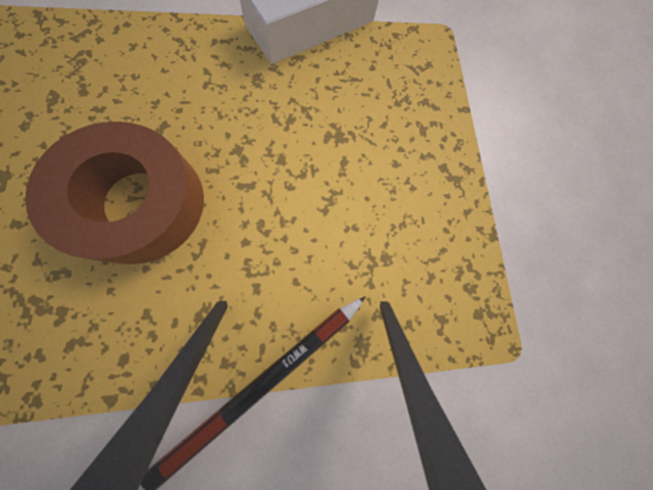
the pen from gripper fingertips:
4.5 cm
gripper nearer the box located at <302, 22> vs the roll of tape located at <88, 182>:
the roll of tape
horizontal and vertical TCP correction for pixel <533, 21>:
right by 16.1 cm, then up by 14.0 cm
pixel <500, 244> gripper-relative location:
right by 11.0 cm, then up by 1.4 cm, then forward by 3.3 cm
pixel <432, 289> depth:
12.5 cm
